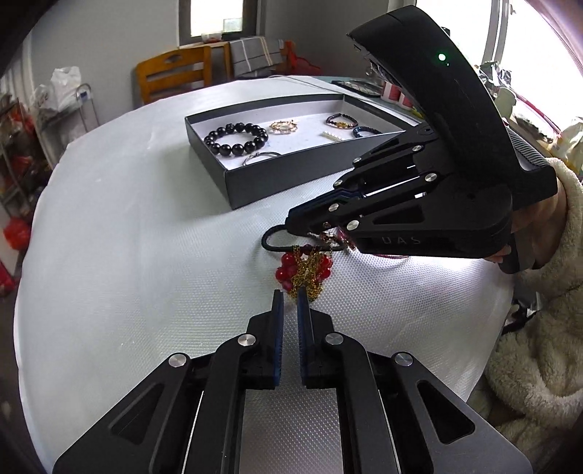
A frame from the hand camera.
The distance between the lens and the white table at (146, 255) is 15 centimeters.
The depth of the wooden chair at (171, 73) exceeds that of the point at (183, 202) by 63 centimeters.
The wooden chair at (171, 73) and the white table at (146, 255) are 124 centimeters apart.
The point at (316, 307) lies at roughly 14 centimeters from the camera.
